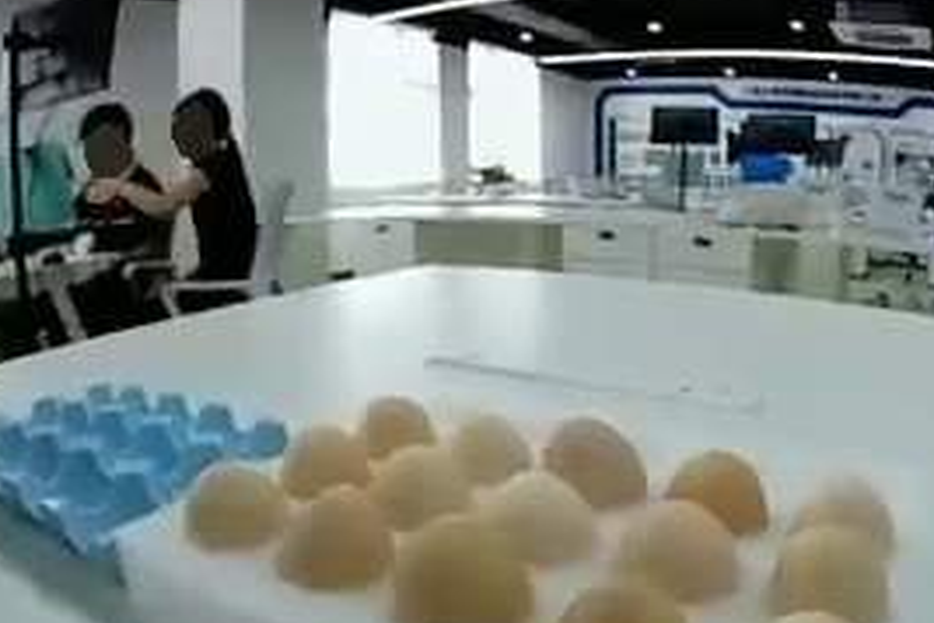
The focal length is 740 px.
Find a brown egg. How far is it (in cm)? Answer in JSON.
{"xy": [715, 481], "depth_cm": 28.0}
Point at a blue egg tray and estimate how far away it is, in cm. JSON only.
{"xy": [85, 463], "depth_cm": 34.2}
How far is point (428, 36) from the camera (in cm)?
634.7
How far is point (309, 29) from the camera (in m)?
4.591
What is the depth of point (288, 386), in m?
0.612
